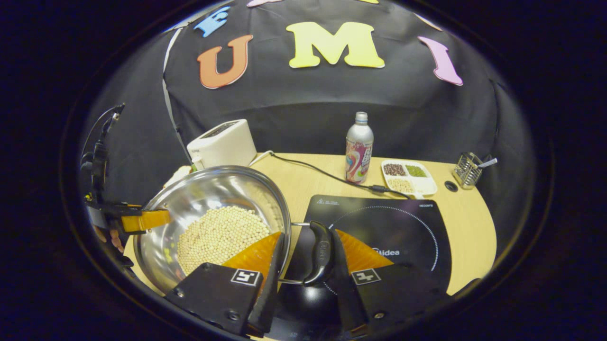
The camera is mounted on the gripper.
Input: If I drew a straight line from pixel (256,81) to the steel pot near (209,189), how long would it be? Answer in a sentence.
Output: Measured in 3D, the distance from pixel (256,81) to the steel pot near (209,189) is 533mm.
Input: Give me the depth of the steel pot near (209,189). Answer in a sentence.
Output: The distance from the camera to the steel pot near (209,189) is 240mm.
Input: Which is at less depth: the induction cooktop near (408,227) or pixel (351,152)? Answer in a sentence.
Output: Comparing the induction cooktop near (408,227) and pixel (351,152), the smaller distance from the camera belongs to the induction cooktop near (408,227).
Input: Distance of pixel (264,74) relative to the induction cooktop near (408,227)? Answer in a sentence.
Output: The segment joining the induction cooktop near (408,227) and pixel (264,74) has a length of 714mm.
Input: camera to pixel (264,74) distance pls
Answer in a sentence.
Output: Measured from the camera, pixel (264,74) is 471mm away.
Input: Give the depth of pixel (408,137) relative to the camera. Answer in a sentence.
Output: Pixel (408,137) is at a depth of 508mm.
Input: Need depth of pixel (247,265) from the camera. Answer in a sentence.
Output: By my estimate, pixel (247,265) is 77mm from the camera.
